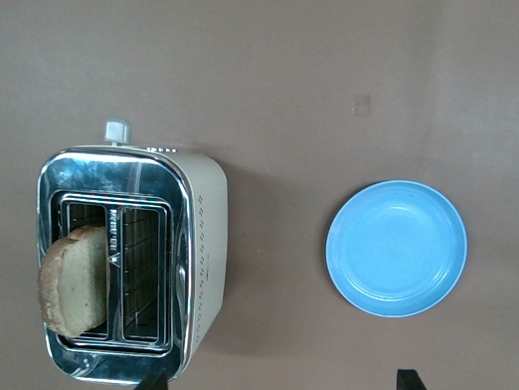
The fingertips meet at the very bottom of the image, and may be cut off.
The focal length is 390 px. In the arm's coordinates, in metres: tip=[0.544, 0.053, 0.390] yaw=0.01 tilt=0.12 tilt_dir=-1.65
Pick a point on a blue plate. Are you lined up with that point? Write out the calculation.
Blue plate: pixel (398, 240)
Where the gripper would land: (304, 219)
Offset right in the picture ≈ 0.135 m
Offset up in the picture ≈ -0.033 m
Picture right, in the arm's axes = (cos(yaw), sin(yaw)) = (cos(0.01), sin(0.01)) = (1.000, 0.010)
Picture up, in the arm's axes = (-sin(yaw), cos(yaw)) = (-0.010, 1.000)
Move = offset right × picture right + offset up × picture up = 0.135 × (1.000, 0.010) + (-0.033) × (-0.010, 1.000) = (0.135, -0.032) m
Goal = tip + move = (0.544, 0.053) + (0.135, -0.032) = (0.679, 0.021) m
Length of the move = √(0.135² + (-0.032)²) = 0.139 m
Lined up (within 0.02 m)? 0.139 ≥ 0.02, so no
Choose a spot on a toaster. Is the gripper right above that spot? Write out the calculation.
Toaster: pixel (157, 199)
Where the gripper would land: (304, 219)
Offset right in the picture ≈ -0.134 m
Offset up in the picture ≈ 0.053 m
Picture right, in the arm's axes = (cos(yaw), sin(yaw)) = (cos(0.01), sin(0.01)) = (1.000, 0.010)
Picture up, in the arm's axes = (-sin(yaw), cos(yaw)) = (-0.010, 1.000)
Move = offset right × picture right + offset up × picture up = -0.134 × (1.000, 0.010) + 0.053 × (-0.010, 1.000) = (-0.135, 0.052) m
Goal = tip + move = (0.544, 0.053) + (-0.135, 0.052) = (0.409, 0.105) m
Length of the move = √((-0.135)² + 0.052²) = 0.145 m
Lined up (within 0.02 m)? 0.145 ≥ 0.02, so no
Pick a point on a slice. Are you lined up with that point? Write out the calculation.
Slice: pixel (73, 274)
Where the gripper would land: (304, 219)
Offset right in the picture ≈ -0.213 m
Offset up in the picture ≈ -0.012 m
Picture right, in the arm's axes = (cos(yaw), sin(yaw)) = (cos(0.01), sin(0.01)) = (1.000, 0.010)
Picture up, in the arm's axes = (-sin(yaw), cos(yaw)) = (-0.010, 1.000)
Move = offset right × picture right + offset up × picture up = -0.213 × (1.000, 0.010) + (-0.012) × (-0.010, 1.000) = (-0.213, -0.014) m
Goal = tip + move = (0.544, 0.053) + (-0.213, -0.014) = (0.331, 0.039) m
Length of the move = √((-0.213)² + (-0.014)²) = 0.213 m
Lined up (within 0.02 m)? 0.213 ≥ 0.02, so no
